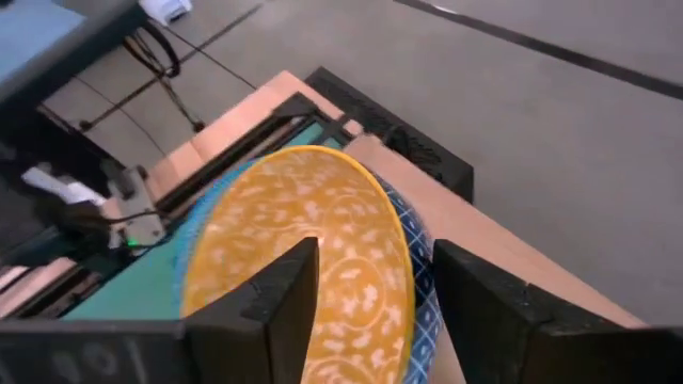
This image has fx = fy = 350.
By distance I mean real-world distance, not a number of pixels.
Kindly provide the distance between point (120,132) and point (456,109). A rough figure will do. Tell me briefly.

2.0 meters or so.

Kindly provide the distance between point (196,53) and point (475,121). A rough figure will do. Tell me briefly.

2.0 meters or so.

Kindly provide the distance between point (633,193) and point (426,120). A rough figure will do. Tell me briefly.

0.8 meters or so.

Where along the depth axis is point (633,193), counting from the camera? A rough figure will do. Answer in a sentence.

It's about 1.2 meters away.

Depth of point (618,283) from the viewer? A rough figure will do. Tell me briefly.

Somewhere near 1.1 meters.

